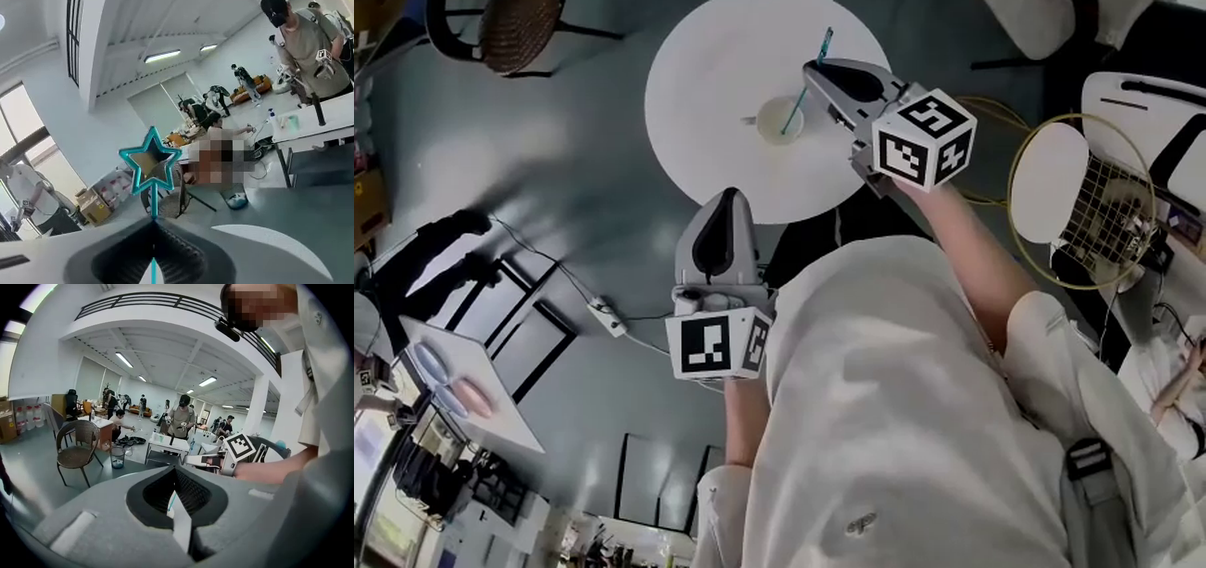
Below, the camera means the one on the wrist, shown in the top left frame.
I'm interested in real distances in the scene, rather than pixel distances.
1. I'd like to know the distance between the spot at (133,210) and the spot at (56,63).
Roughly 15.7 feet
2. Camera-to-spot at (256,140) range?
Roughly 8.8 feet
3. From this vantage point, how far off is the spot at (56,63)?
Roughly 10.0 feet
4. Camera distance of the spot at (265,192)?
Roughly 3.8 feet
